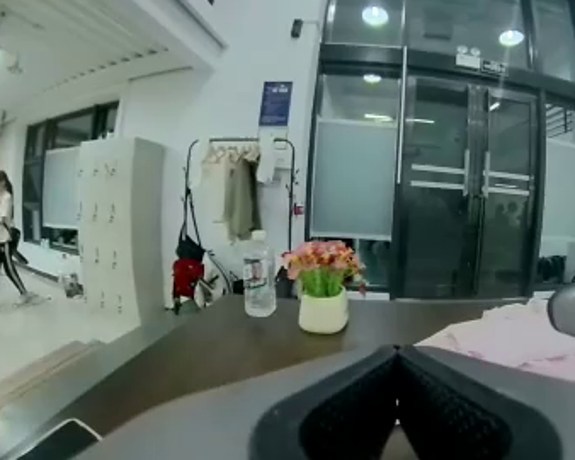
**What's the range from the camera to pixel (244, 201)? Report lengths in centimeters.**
approximately 214.8 cm

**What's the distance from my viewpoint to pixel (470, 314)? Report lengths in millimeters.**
approximately 509 mm

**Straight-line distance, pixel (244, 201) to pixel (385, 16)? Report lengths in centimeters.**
approximately 259.5 cm

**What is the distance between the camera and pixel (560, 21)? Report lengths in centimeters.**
approximately 146.1 cm

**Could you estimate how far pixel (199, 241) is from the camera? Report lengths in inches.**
approximately 105.0 in

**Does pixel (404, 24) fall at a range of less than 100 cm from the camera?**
no

